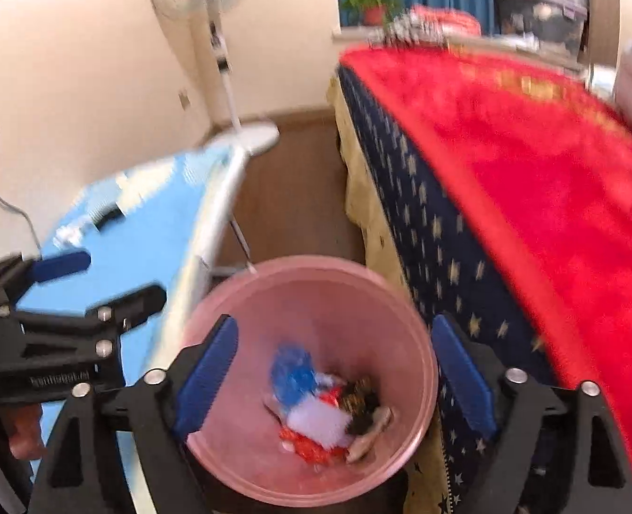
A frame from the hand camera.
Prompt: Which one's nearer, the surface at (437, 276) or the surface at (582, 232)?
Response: Looks like the surface at (582, 232).

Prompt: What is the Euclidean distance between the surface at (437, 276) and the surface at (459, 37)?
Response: The distance is about 64 inches.

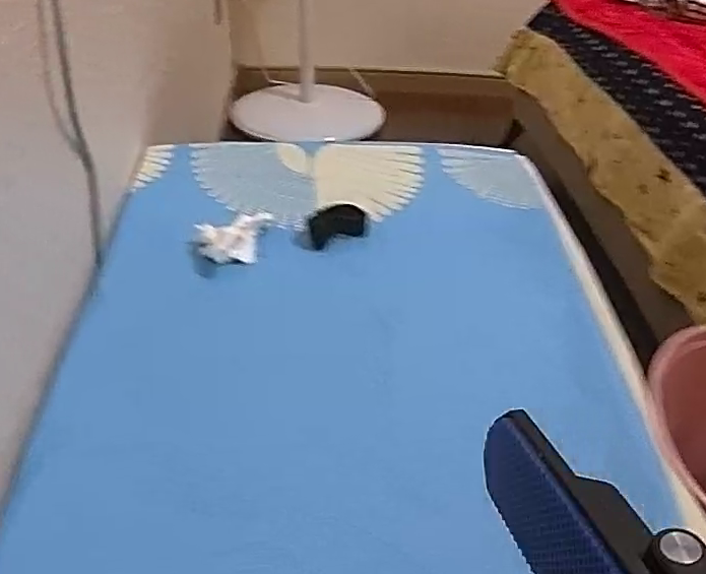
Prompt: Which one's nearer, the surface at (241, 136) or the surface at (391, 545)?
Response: Looks like the surface at (391, 545).

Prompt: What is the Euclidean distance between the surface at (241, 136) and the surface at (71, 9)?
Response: The distance is about 43 inches.

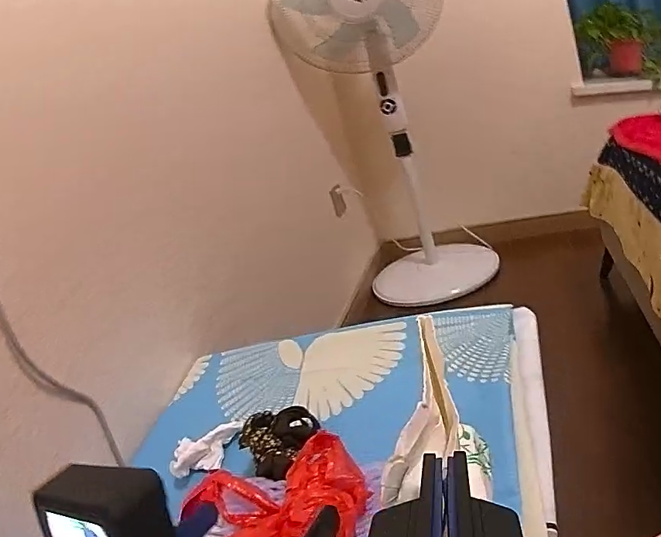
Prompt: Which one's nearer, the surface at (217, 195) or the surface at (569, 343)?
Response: Looks like the surface at (217, 195).

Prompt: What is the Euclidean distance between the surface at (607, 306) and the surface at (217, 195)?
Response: The distance is about 38 inches.

